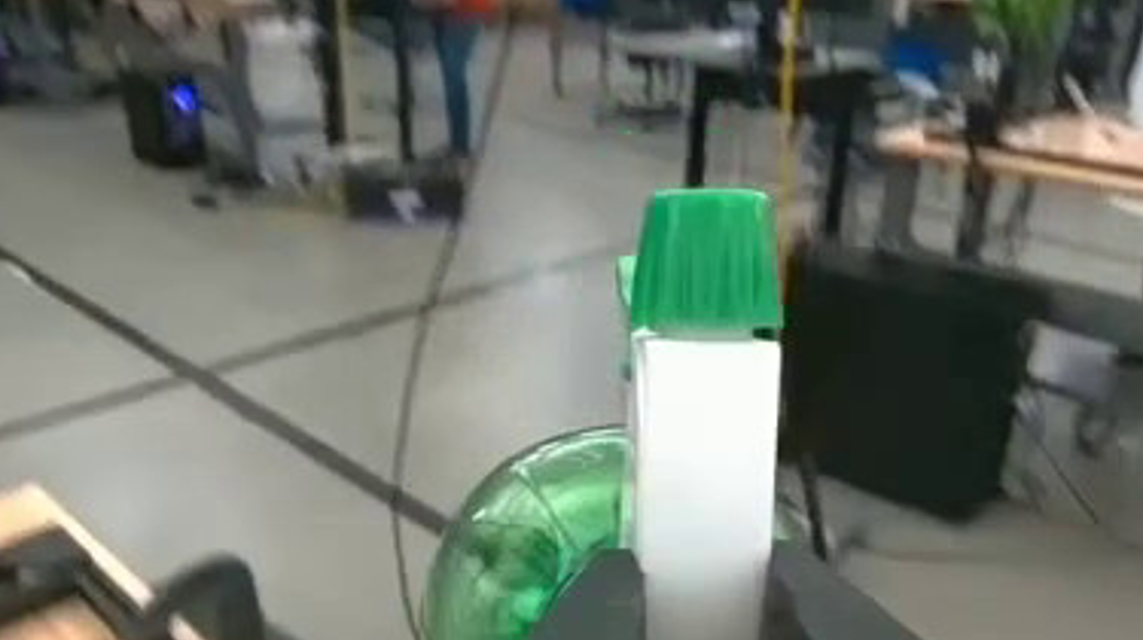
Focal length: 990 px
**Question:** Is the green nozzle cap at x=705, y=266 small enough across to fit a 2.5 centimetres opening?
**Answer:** yep

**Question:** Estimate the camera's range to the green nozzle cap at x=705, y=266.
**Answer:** I'd estimate 3.9 inches.

